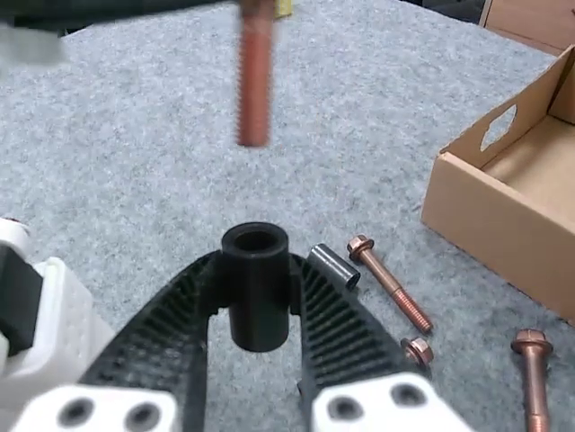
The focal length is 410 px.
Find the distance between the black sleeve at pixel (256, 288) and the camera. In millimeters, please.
122 millimeters
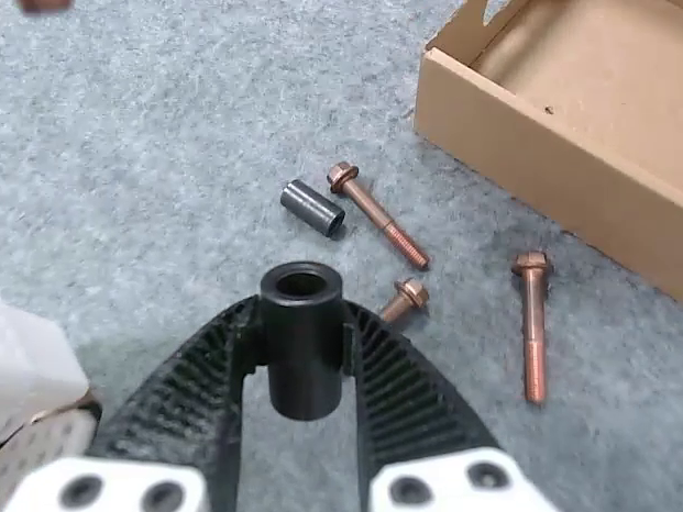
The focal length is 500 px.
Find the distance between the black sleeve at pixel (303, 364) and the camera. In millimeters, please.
127 millimeters
